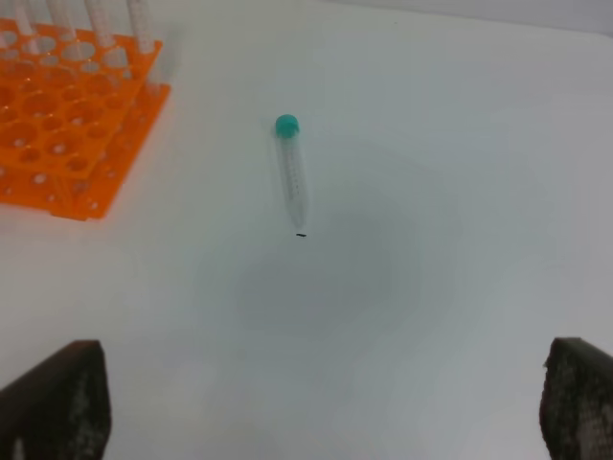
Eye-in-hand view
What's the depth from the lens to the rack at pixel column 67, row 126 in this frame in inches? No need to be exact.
18 inches
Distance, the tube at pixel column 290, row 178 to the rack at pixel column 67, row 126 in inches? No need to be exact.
7 inches
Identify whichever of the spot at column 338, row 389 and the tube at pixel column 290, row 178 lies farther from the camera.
The tube at pixel column 290, row 178
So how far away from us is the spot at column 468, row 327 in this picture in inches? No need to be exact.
17 inches
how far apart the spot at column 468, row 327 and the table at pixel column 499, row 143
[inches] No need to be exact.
8 inches
